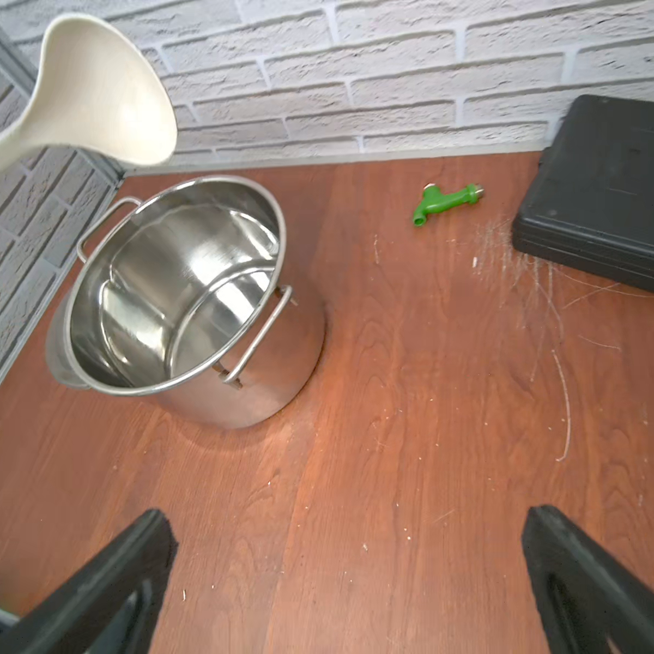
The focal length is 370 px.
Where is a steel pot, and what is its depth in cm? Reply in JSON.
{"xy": [192, 323], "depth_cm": 56.6}
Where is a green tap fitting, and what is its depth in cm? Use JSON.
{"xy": [436, 203], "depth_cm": 54.9}
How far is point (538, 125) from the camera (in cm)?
57.3
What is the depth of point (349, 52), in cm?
55.1
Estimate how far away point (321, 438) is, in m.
0.445
